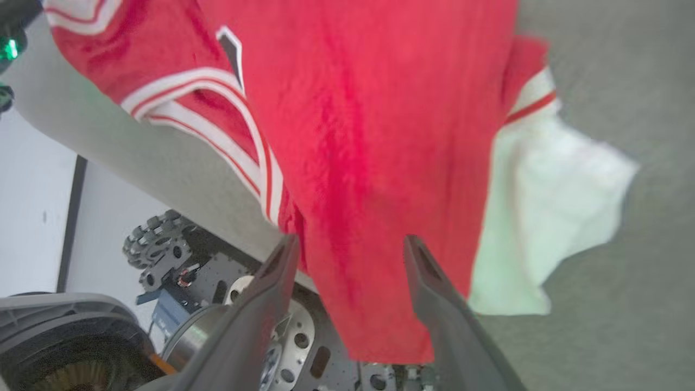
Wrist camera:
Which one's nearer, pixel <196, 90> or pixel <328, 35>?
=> It's pixel <328, 35>.
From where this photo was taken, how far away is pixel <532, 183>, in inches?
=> It's 5.2 inches away.
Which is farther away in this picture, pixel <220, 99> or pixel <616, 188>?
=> Pixel <220, 99>.
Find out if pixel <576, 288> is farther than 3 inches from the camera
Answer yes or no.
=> yes
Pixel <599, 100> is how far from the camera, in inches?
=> About 4.7 inches.
